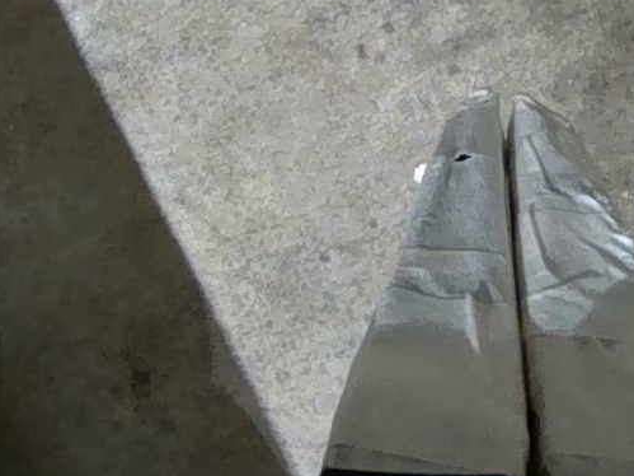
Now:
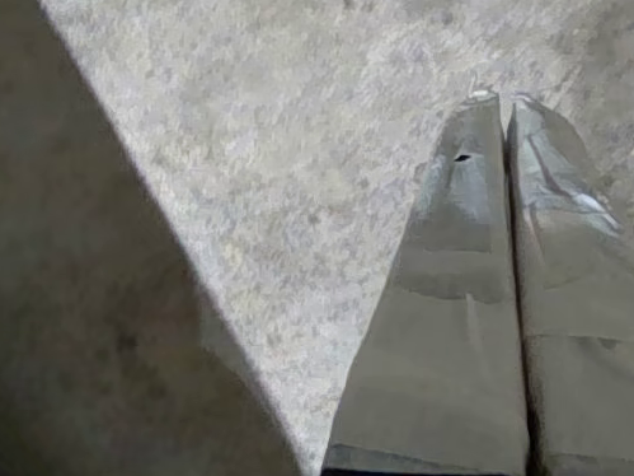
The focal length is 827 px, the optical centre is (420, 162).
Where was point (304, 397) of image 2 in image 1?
[309, 435]
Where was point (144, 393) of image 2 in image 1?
[155, 430]
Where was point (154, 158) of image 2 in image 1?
[176, 198]
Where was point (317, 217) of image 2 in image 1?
[327, 255]
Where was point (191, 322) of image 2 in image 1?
[203, 358]
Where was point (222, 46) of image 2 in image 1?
[245, 93]
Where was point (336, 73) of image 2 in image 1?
[349, 118]
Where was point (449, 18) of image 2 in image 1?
[453, 69]
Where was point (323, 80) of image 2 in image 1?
[337, 125]
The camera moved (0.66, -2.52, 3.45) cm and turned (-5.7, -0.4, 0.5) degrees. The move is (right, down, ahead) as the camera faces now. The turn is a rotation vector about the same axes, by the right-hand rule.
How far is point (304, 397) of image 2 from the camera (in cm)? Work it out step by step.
Same point in image 1: (309, 435)
Lens distortion: small
Corrected for the turn = (309, 435) rotated by (5.7, 0.4, -0.5) degrees = (320, 347)
Disparity in y = 347 - 397 = -50 px
Pixels from centre = 347 - 162 = 185 px
Depth = (focal length * move down - pixels from centre * move ahead) / disparity = (827 * (-2.52) - 185 * 3.45) / (-50) = (-2084.04 - 638.25) / (-50) = -2722.29 / (-50) = 54.4 cm
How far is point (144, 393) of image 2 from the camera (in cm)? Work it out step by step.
Same point in image 1: (155, 430)
Lens distortion: small
Corrected for the turn = (155, 430) rotated by (5.7, 0.4, -0.5) degrees = (170, 343)
Disparity in y = 343 - 393 = -50 px
Pixels from centre = 343 - 162 = 181 px
Depth = (focal length * move down - pixels from centre * move ahead) / disparity = (827 * (-2.52) - 181 * 3.45) / (-50) = (-2084.04 - 624.45) / (-50) = -2708.49 / (-50) = 54.2 cm
